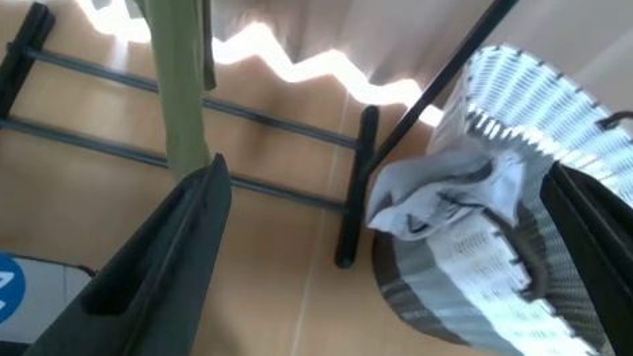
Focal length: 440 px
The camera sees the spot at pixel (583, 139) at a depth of 732 mm.
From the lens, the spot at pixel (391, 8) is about 879 mm away.
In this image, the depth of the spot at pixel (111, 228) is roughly 877 mm.
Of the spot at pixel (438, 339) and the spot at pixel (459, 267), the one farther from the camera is the spot at pixel (438, 339).
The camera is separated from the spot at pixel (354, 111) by 1060 mm.
